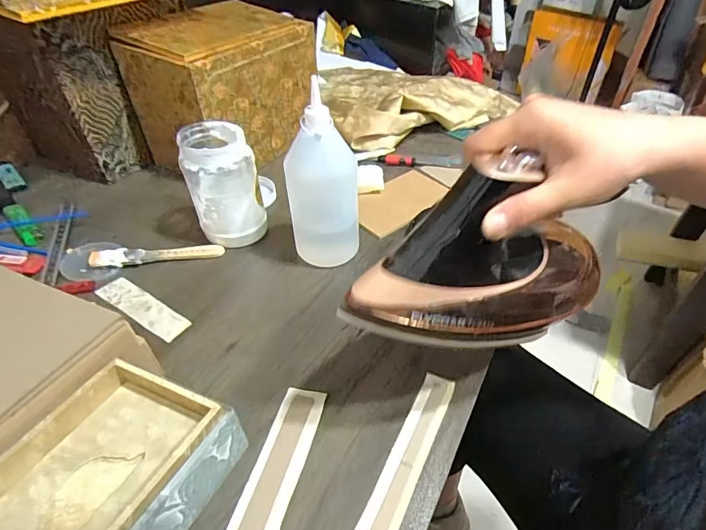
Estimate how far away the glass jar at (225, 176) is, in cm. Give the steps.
Edge pixels: (207, 120), (250, 245)
Physical span: about 15.6 cm
Span in pixels = sqrt((250 - 207)^2 + (245 - 120)^2) = 132 px
Focal length: about 430 px
Distance = focal length * physical span / span in pixels = 430 * 15.6 / 132 = 50.8 cm
